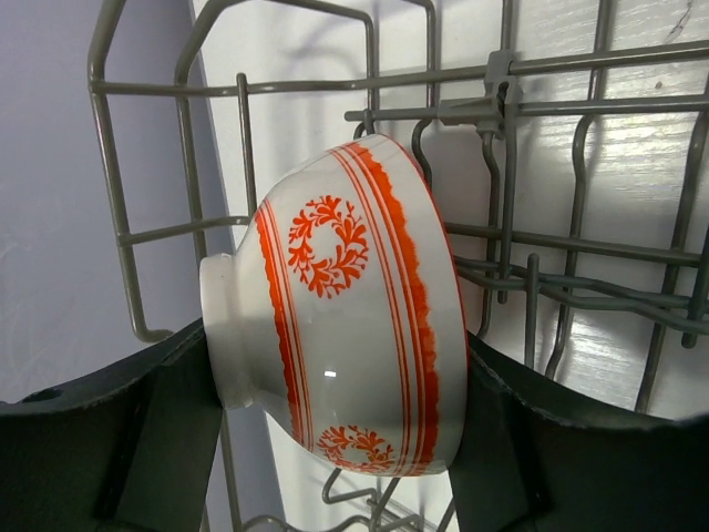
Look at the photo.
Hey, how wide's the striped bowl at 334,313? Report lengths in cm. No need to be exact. 6 cm.
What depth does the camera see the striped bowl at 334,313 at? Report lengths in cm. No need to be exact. 10 cm.
